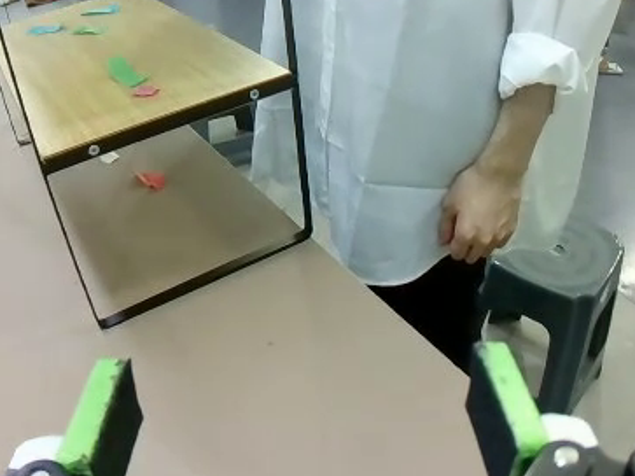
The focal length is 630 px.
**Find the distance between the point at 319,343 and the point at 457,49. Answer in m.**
0.324 meters

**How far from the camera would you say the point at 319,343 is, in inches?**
18.6 inches

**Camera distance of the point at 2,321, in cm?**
50.4 centimeters

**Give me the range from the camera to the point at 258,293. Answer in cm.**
52.2 centimeters

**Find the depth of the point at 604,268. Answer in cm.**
112.9 centimeters

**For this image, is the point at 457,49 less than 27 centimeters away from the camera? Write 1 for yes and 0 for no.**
0

